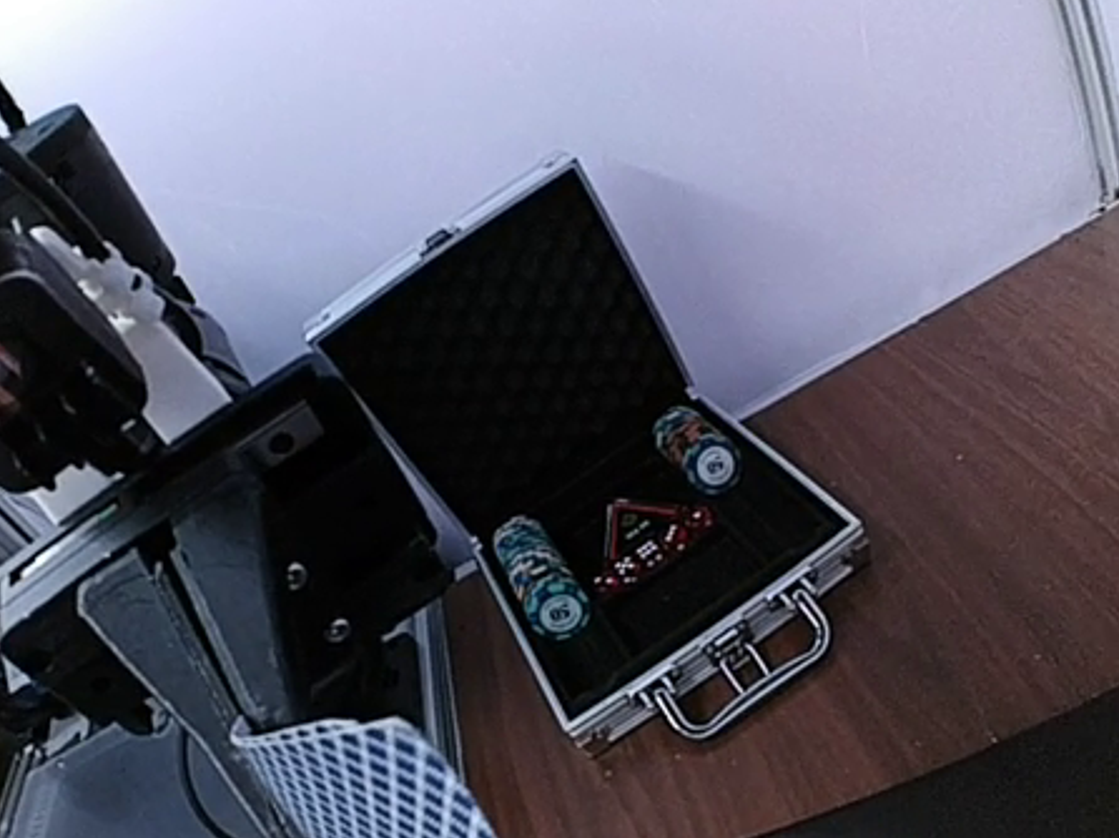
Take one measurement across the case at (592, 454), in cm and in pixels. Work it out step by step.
Physical size ≈ 33.3 cm
Opposite edges: (439, 232), (764, 701)
Size in the image = √((764 − 439)² + (701 − 232)²) = 571 px
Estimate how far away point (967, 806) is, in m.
0.33
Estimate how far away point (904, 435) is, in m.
0.52
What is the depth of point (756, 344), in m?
0.67
